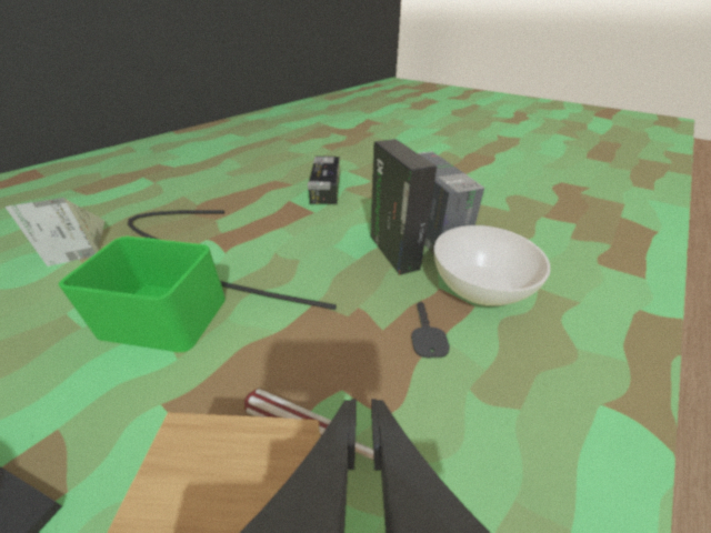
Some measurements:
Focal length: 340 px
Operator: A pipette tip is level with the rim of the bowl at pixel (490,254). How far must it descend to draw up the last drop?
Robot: ~1.3 inches.
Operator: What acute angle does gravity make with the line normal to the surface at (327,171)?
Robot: ~0°.
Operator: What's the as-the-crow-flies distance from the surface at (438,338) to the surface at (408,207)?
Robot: ~4.1 inches.
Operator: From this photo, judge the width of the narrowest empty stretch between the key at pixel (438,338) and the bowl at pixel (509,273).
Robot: ~1.0 inches.
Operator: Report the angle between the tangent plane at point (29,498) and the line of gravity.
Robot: ~90°.
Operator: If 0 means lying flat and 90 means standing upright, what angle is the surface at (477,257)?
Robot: ~47°.
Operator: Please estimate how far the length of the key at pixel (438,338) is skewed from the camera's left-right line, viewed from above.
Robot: ~89°.
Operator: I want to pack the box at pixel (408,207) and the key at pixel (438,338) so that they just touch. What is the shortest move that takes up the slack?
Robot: ~1.5 inches.
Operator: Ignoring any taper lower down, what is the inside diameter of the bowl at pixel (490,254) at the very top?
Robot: ~3.4 inches.
